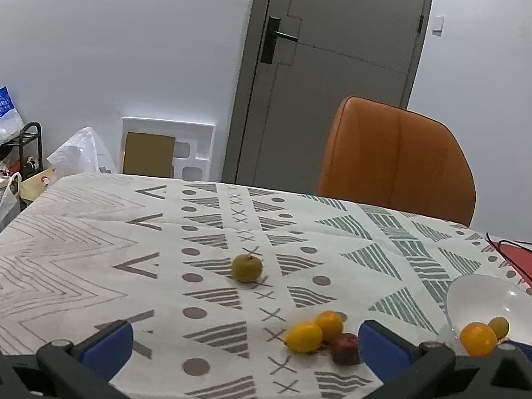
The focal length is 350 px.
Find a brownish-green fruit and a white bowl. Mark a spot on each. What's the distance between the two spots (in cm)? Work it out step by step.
Brownish-green fruit: pixel (247, 268), depth ≈ 30.6 cm
White bowl: pixel (483, 298), depth ≈ 31.6 cm
Gap in the image plane ≈ 26.7 cm
Depth gap = 31.6 − 30.6 = 1.0 cm
Distance = √(gap in the image plane² + depth gap²) = √(26.7² + 1.0²) = 26.7 cm
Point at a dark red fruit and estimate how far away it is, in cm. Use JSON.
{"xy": [345, 348], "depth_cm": 24.2}
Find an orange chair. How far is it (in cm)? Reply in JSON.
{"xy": [398, 159], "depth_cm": 78.0}
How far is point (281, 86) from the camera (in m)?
1.514
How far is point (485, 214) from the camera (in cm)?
103.8
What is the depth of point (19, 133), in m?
1.373
